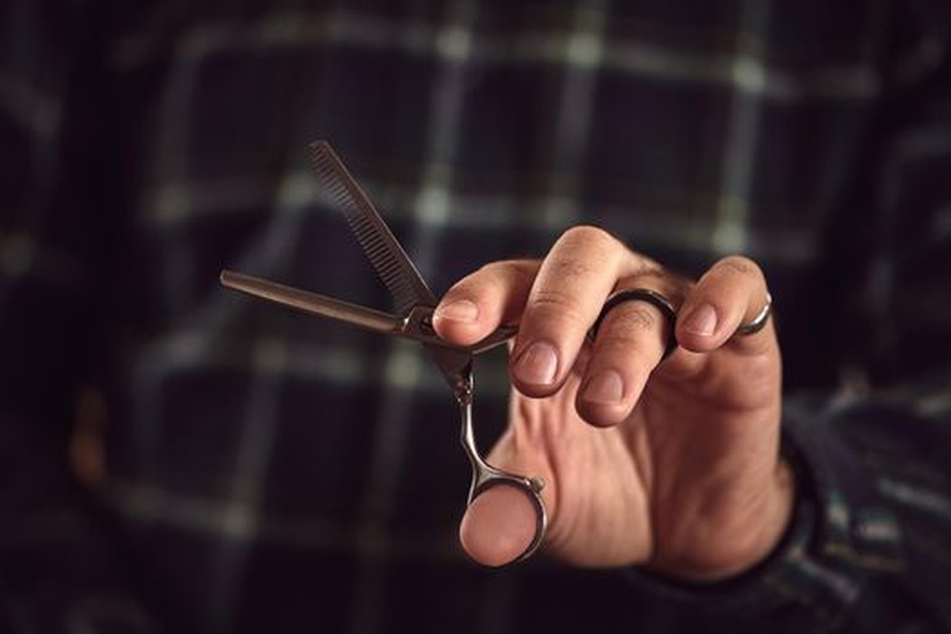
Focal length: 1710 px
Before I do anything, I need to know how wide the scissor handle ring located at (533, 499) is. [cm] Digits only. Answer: 3
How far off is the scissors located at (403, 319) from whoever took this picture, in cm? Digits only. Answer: 57
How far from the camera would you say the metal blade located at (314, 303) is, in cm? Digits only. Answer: 55
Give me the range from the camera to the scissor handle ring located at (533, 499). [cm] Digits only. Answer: 57
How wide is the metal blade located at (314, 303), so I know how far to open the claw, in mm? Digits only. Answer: 7
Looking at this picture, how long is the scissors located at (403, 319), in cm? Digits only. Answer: 15
